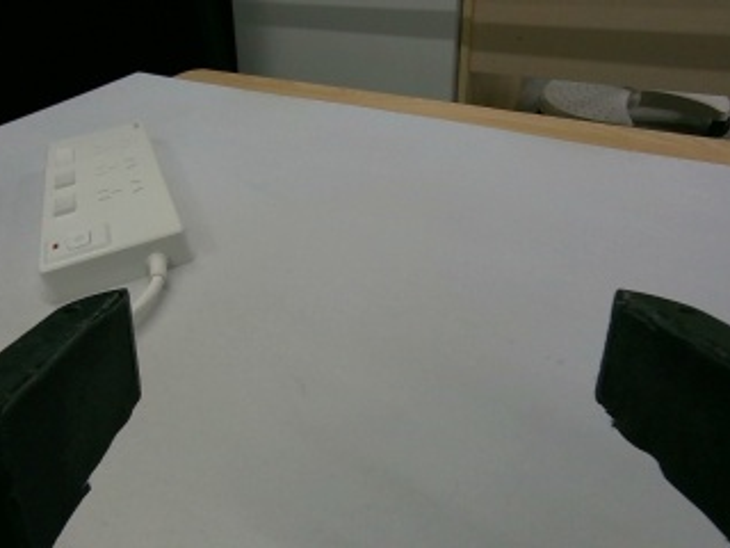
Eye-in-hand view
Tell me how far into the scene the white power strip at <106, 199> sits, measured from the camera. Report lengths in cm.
32.7 cm.

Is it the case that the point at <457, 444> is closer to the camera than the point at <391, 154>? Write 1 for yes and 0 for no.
1

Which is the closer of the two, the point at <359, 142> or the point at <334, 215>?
The point at <334, 215>.

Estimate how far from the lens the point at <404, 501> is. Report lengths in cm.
18.4 cm.

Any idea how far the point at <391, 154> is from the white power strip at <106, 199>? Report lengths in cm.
22.2 cm.

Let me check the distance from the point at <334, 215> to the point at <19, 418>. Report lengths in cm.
29.1 cm.

